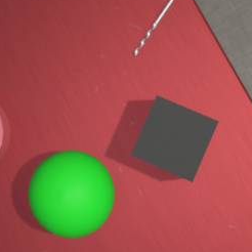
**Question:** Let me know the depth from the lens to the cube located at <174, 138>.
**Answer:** 42.8 cm

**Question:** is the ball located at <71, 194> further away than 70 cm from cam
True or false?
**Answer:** false

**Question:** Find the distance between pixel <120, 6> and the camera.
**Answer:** 48.2 cm

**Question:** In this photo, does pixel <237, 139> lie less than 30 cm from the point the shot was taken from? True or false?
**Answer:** false

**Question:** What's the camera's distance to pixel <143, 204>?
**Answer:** 47.7 cm

